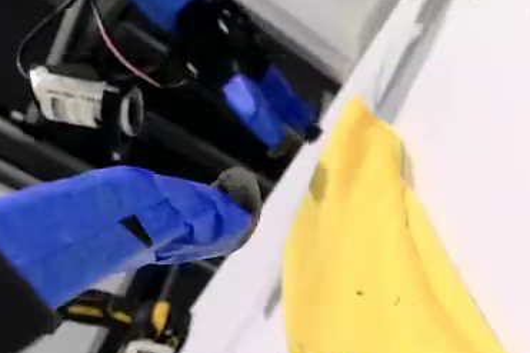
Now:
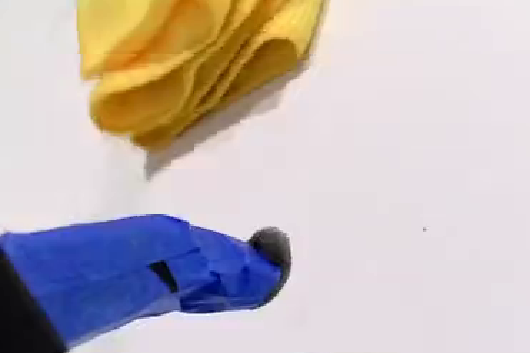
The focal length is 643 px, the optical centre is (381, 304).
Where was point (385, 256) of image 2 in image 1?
out of view
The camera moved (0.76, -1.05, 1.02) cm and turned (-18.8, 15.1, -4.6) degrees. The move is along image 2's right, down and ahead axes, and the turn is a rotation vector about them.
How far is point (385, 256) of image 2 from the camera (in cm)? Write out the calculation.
Match in image 1: out of view, so can't triangulate
Depth ≈ 18.7 cm
